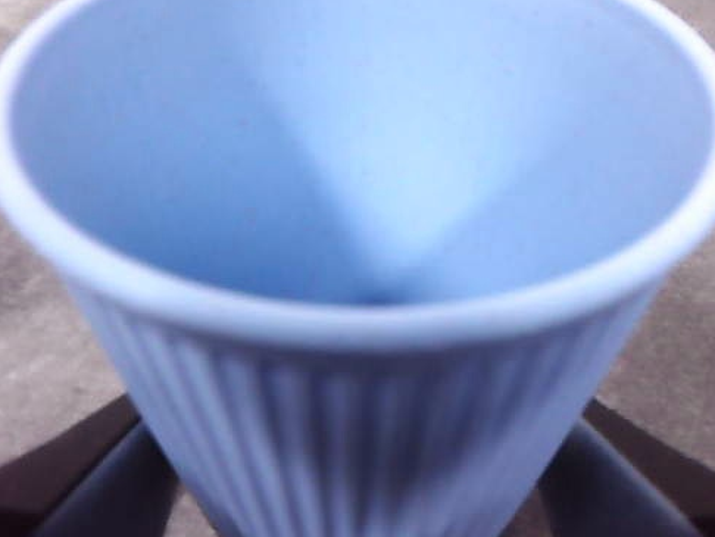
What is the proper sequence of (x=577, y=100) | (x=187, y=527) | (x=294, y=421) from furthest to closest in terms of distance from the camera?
(x=187, y=527) > (x=577, y=100) > (x=294, y=421)

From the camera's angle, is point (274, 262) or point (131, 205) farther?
point (274, 262)

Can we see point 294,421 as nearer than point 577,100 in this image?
Yes

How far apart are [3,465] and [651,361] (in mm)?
146

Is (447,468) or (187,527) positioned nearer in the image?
(447,468)

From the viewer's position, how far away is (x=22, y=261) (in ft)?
0.727

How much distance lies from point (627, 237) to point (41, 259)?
0.645 ft

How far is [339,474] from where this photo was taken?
0.069 m

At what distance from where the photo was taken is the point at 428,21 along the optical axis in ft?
0.341

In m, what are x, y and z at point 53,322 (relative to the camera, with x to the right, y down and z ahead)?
(-0.091, 0.016, 0.201)

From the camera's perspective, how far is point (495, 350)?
2.10 inches

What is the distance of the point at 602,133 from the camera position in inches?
3.46

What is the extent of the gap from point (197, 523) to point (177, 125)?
9.4 centimetres

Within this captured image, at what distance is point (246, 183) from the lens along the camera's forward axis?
0.391 feet

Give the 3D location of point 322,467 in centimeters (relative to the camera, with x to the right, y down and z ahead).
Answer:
(-0.3, 2.0, 6.8)

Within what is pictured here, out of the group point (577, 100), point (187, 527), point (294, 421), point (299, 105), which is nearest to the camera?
point (294, 421)

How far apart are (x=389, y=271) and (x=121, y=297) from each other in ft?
0.284

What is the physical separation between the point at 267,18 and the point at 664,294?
136 mm

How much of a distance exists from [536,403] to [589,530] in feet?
0.179

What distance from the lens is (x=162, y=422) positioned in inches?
2.97

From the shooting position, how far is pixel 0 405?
182 millimetres

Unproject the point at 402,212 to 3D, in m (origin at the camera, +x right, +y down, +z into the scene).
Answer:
(0.009, -0.011, 0.127)

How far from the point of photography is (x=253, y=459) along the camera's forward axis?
6.9 cm
